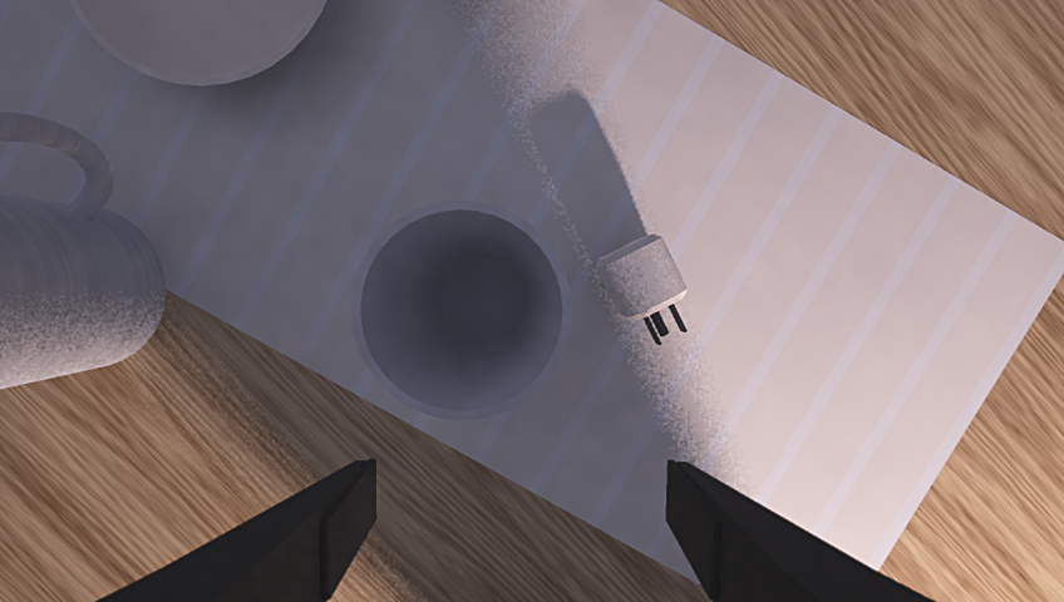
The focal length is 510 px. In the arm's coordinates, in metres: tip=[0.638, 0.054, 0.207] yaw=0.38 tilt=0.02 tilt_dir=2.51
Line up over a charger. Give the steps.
Charger: at (644, 282)
Where the gripper would land: (525, 394)
Gap right in the picture ≈ 0.050 m
Gap up in the picture ≈ 0.058 m
Picture right, in the arm's axes = (cos(yaw), sin(yaw)) = (cos(0.38), sin(0.38)) = (0.929, 0.371)
Picture up, in the arm's axes = (-sin(yaw), cos(yaw)) = (-0.371, 0.929)
Move = gap right × picture right + gap up × picture up = 0.050 × (0.929, 0.371) + 0.058 × (-0.371, 0.929) = (0.025, 0.072) m
Target = tip + move = (0.638, 0.054) + (0.025, 0.072) = (0.663, 0.126) m
Distance to move = √(0.025² + 0.072²) = 0.076 m
Lined up already (within 0.02 m)? 0.076 ≥ 0.02, so no
